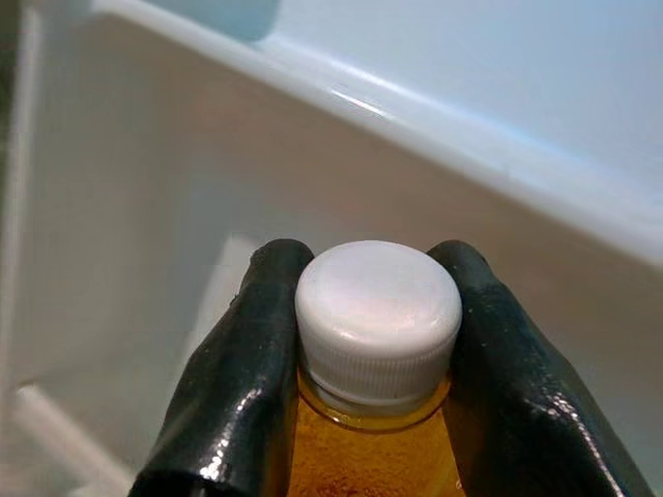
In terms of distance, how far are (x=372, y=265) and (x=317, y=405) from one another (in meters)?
0.025

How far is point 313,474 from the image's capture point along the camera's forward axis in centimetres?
7.6

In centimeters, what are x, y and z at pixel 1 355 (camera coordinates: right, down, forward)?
(-17.4, 5.8, 22.0)

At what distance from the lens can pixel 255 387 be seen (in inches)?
2.18

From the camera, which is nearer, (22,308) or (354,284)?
(354,284)

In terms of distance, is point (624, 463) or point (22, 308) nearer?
point (624, 463)

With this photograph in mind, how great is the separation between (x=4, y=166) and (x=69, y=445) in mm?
157

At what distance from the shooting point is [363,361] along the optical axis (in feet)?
0.201

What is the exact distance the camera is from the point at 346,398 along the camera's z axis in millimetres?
66

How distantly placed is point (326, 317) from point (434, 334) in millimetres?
17

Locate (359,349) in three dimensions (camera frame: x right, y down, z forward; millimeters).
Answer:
(4, 15, 61)

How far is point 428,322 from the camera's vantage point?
6.5 centimetres

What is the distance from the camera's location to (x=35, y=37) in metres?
0.155

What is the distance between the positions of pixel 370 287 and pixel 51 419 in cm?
24.8

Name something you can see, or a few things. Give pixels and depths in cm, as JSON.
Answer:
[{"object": "bottle", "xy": [373, 456], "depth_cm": 7.3}]

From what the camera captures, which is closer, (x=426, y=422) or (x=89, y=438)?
(x=426, y=422)

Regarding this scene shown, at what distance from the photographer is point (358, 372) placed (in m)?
0.062

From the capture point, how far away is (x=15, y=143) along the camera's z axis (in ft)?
0.562
